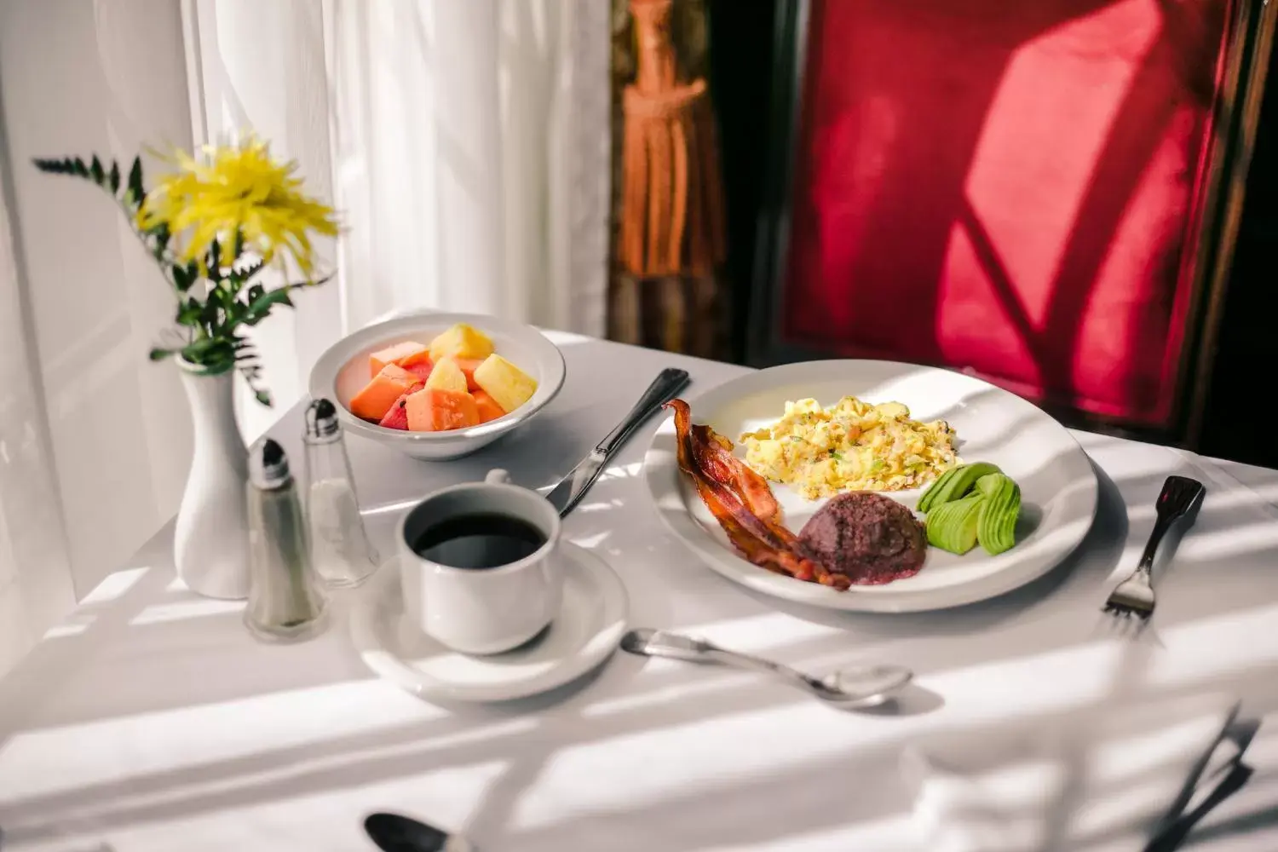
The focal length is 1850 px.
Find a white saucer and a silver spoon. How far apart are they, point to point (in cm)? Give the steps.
White saucer: at (506, 670), depth ≈ 103.4 cm
Silver spoon: at (820, 687), depth ≈ 103.2 cm
Difference across the image ≈ 17.6 cm
Depth difference = 103.4 - 103.2 = 0.2 cm
Total distance = sqrt(difference across the image^2 + depth difference^2) = sqrt(17.6^2 + 0.2^2) = 17.6 cm
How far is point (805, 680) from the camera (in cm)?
103.5
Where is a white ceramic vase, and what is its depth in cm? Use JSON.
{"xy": [212, 492], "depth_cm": 107.3}
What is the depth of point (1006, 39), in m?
1.63
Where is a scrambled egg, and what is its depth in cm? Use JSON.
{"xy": [849, 447], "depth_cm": 121.4}
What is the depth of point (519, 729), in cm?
101.4
